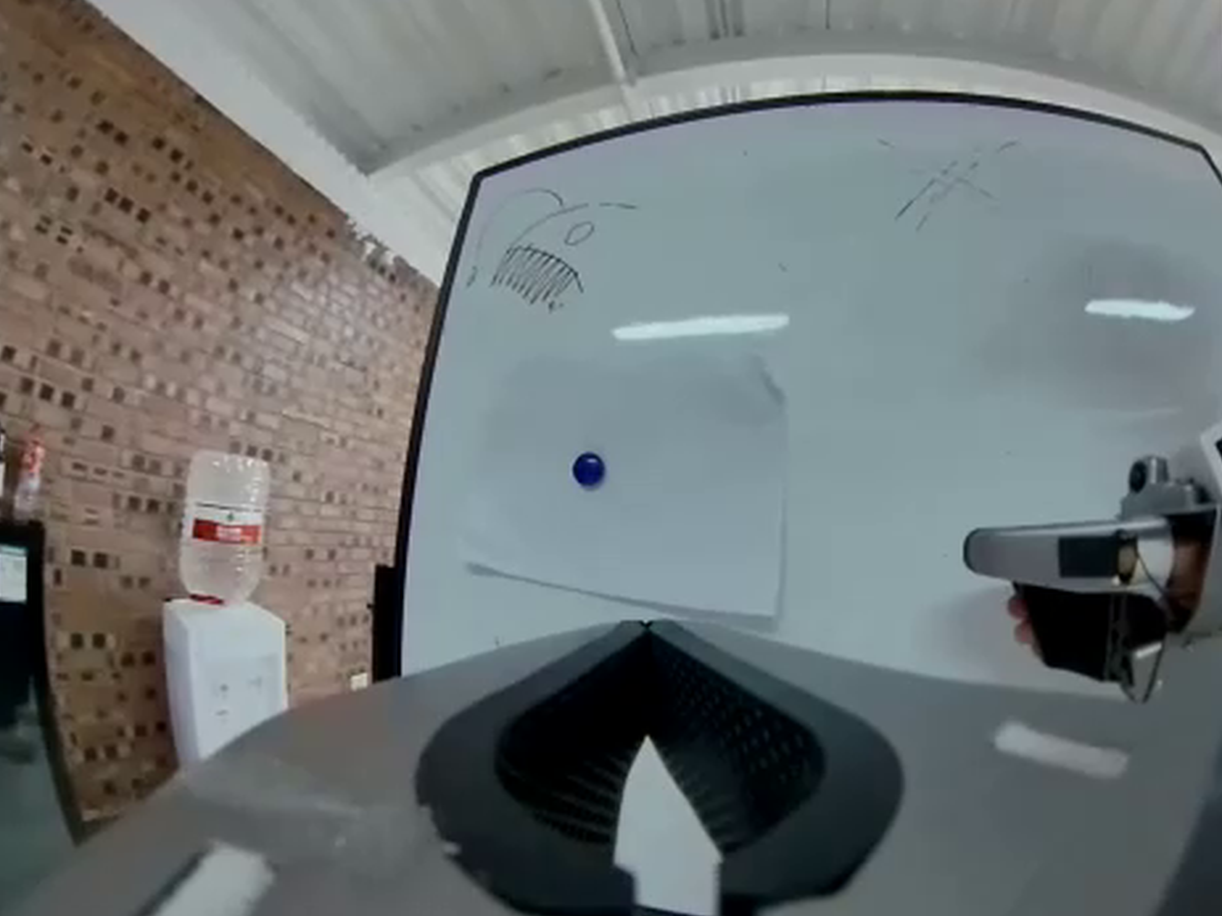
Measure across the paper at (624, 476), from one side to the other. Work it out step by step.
Real size ≈ 21.5 cm
Opposite edges: (619, 596), (631, 348)
Size in the image = √((631 - 619)² + (596 - 348)²) = 248 px
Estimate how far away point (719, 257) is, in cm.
35.1
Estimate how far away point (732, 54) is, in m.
0.99
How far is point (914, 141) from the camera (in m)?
0.31
